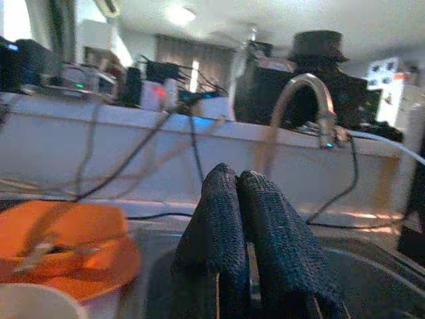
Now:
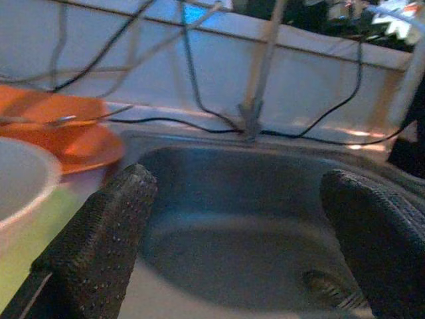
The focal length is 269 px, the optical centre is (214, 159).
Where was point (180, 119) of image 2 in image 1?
[190, 213]
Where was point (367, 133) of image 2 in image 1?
[374, 216]
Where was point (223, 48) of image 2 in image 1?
[229, 151]
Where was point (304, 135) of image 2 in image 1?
[312, 221]
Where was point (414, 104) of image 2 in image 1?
[413, 193]
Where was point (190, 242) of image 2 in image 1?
out of view
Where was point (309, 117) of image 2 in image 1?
[312, 204]
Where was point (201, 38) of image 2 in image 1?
[209, 143]
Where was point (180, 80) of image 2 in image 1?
[191, 179]
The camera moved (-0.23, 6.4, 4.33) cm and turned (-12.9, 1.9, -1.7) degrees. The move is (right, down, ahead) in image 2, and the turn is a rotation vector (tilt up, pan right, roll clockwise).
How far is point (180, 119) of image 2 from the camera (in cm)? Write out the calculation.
In image 1: (190, 213)
Lens distortion: small
With the camera's turn undone = (190, 213) rotated by (12.9, -1.9, 1.7) degrees = (181, 151)
Shift in y = 151 − 119 = 32 px
Pixels from centre = 151 − 159 = -8 px
Depth = (focal length × move down − pixels from centre × move ahead) / shift = (269 × 6.4 − (-8) × 4.33) / 32 = (1721.6 − (-34.64)) / 32 = 1756.24 / 32 = 54.9 cm
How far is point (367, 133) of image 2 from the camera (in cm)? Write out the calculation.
In image 1: (374, 216)
Lens distortion: small
With the camera's turn undone = (374, 216) rotated by (12.9, -1.9, 1.7) degrees = (358, 159)
Shift in y = 159 − 133 = 26 px
Pixels from centre = 159 − 159 = 0 px
Depth = (focal length × move down − pixels from centre × move ahead) / shift = (269 × 6.4 − 0 × 4.33) / 26 = (1721.6 − 0) / 26 = 1721.6 / 26 = 66.2 cm
